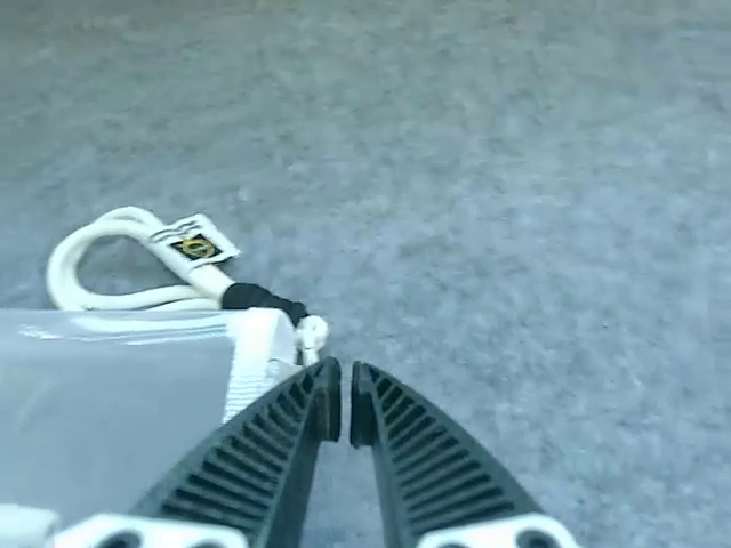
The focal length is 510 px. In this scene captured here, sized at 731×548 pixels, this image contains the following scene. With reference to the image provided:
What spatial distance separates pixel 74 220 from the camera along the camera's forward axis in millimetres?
234

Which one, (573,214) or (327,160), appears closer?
(573,214)

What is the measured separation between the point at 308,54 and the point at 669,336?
22.7cm

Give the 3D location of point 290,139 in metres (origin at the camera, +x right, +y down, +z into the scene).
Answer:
(-0.043, -0.066, 0.251)

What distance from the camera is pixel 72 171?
0.251 m

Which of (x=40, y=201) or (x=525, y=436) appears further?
(x=40, y=201)

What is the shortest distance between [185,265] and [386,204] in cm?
8.8

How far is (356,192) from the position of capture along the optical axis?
0.756ft

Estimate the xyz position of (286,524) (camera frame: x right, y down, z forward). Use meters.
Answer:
(-0.016, 0.042, 0.087)

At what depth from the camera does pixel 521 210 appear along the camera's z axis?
0.218 meters

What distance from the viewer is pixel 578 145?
0.769 ft

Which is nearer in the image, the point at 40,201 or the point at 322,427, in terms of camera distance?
the point at 322,427

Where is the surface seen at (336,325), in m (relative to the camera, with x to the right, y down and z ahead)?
(-0.016, 0.020, 0.196)

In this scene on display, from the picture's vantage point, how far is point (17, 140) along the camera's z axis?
0.267 metres

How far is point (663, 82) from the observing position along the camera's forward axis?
0.252m

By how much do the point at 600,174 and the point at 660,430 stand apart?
0.363ft

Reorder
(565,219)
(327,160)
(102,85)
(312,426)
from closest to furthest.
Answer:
(312,426), (565,219), (327,160), (102,85)

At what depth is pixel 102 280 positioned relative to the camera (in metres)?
0.215

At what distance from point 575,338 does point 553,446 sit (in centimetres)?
4.0

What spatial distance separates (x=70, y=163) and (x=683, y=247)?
27.9 cm

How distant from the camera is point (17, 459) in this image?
0.177 meters

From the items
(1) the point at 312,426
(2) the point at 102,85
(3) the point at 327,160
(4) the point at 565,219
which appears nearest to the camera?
(1) the point at 312,426

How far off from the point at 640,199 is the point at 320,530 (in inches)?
6.99
